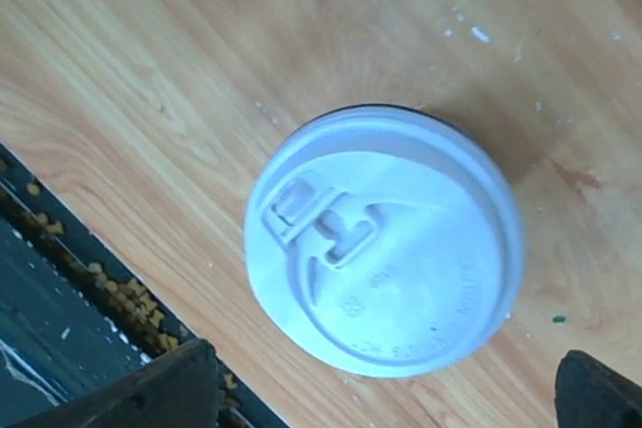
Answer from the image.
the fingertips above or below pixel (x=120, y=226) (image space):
below
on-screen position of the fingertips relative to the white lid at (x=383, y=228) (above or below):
below
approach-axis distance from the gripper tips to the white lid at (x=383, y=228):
5.3 cm
